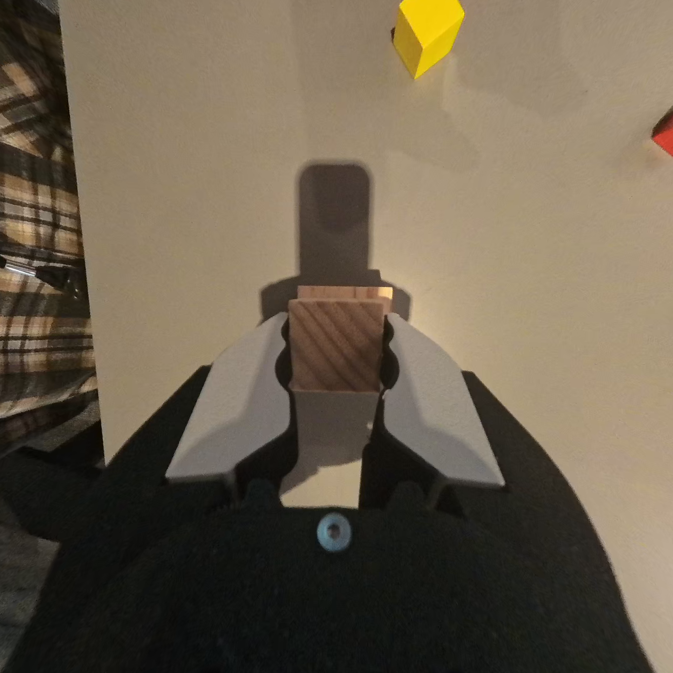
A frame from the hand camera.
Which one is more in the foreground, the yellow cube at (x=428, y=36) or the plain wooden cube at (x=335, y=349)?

It looks like the plain wooden cube is nearer.

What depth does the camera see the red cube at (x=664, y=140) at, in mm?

Close to 167 millimetres.

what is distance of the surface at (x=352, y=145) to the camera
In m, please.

Looks like 0.184 metres.

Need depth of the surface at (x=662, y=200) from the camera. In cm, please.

Depth: 17.7 centimetres.

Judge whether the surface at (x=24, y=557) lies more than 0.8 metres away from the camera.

Yes

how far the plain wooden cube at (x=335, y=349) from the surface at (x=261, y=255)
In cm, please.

Just about 11.7 centimetres.

